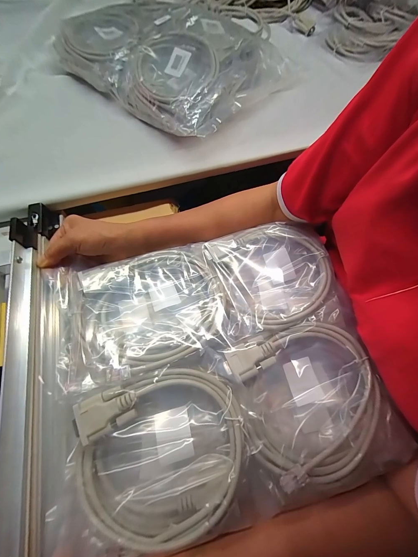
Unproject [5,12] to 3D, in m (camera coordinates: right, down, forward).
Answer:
(-0.435, -0.570, 0.512)

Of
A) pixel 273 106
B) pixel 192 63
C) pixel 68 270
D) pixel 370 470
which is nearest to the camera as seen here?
pixel 370 470

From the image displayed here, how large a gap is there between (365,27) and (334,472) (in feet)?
2.437

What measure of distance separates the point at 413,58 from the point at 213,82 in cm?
26.9

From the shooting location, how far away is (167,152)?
0.373m

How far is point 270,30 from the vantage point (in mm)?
516

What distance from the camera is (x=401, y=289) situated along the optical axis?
7.45 inches

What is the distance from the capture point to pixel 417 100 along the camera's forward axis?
0.156m

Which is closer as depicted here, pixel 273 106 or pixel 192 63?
pixel 192 63

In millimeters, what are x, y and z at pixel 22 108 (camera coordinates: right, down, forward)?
(-304, -278, 394)

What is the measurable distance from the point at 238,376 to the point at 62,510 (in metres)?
0.180

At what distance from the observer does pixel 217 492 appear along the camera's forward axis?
0.202 metres

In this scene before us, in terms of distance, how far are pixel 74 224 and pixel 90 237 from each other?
0.028m

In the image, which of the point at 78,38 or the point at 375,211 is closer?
the point at 375,211

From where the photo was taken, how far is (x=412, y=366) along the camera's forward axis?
0.559 ft

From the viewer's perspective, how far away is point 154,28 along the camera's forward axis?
372mm

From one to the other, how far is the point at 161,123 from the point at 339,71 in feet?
1.210

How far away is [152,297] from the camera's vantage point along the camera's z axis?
0.866 ft

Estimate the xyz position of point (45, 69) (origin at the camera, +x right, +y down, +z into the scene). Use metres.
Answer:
(-0.292, -0.375, 0.429)

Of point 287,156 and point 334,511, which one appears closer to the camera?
point 334,511

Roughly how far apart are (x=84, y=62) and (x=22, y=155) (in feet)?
0.586

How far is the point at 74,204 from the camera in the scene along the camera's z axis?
34.4cm

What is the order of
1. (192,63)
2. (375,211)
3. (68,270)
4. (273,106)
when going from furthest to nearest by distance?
(273,106), (192,63), (68,270), (375,211)
